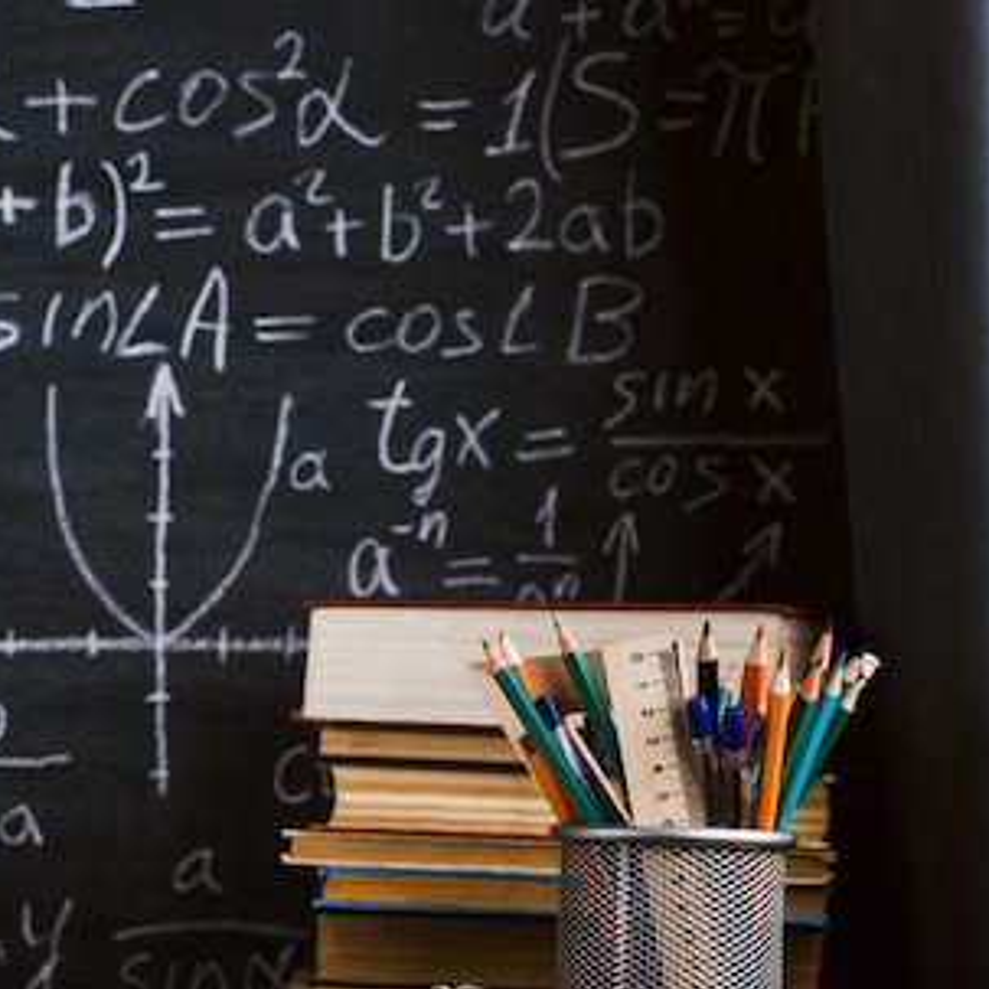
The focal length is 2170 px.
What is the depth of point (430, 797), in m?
1.325
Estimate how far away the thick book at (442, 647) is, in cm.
135.5
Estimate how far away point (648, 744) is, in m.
1.150
